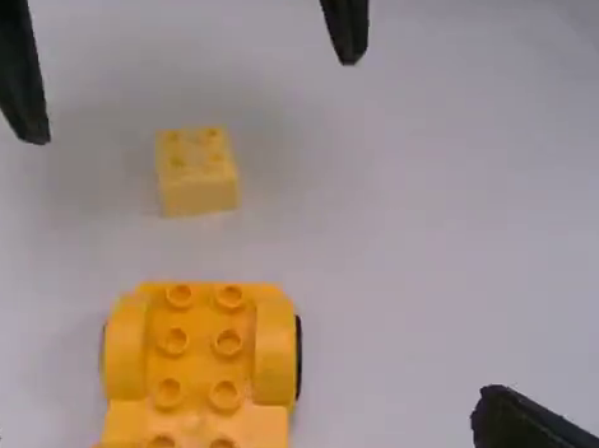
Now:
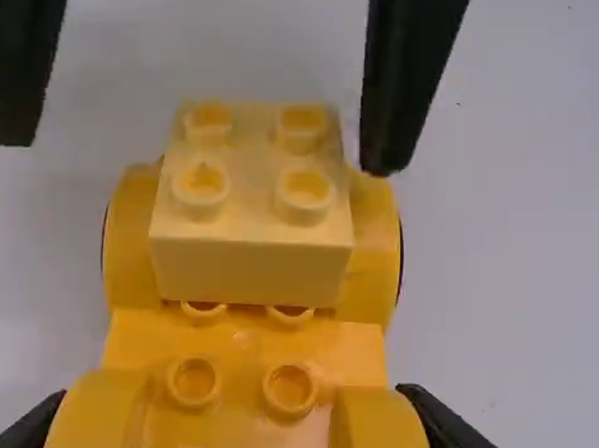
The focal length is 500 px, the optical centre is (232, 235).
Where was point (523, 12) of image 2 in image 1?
[432, 104]
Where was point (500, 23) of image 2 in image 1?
[413, 117]
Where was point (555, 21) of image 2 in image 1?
[458, 109]
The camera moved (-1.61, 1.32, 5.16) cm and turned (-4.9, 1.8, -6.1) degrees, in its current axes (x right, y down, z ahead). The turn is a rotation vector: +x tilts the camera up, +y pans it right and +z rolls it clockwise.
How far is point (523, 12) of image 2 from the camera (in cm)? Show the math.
In image 1: (432, 104)
Lens distortion: small
Without the rotation = (432, 104) rotated by (4.9, -1.8, 6.1) degrees = (434, 81)
Parallax in x = 434 - 523 = -89 px
Pixels from centre = 434 - 232 = 202 px
Depth = (focal length * move right - pixels from centre * move ahead) / parallax = (500 * (-1.61) - 202 * 5.16) / (-89) = (-805 - 1042.32) / (-89) = -1847.32 / (-89) = 20.8 cm
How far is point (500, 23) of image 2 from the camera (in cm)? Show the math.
In image 1: (413, 117)
Lens distortion: small
Without the rotation = (413, 117) rotated by (4.9, -1.8, 6.1) degrees = (413, 92)
Parallax in x = 413 - 500 = -87 px
Pixels from centre = 413 - 232 = 181 px
Depth = (focal length * move right - pixels from centre * move ahead) / parallax = (500 * (-1.61) - 181 * 5.16) / (-87) = (-805 - 933.96) / (-87) = -1738.96 / (-87) = 20.0 cm
